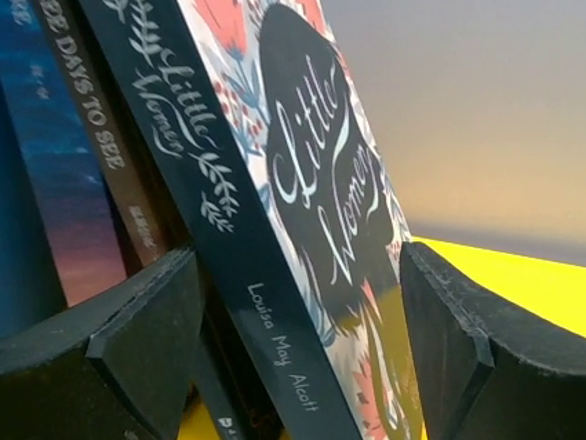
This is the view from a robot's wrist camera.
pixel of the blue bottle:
blue bottle not visible
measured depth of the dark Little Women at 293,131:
16.0 cm
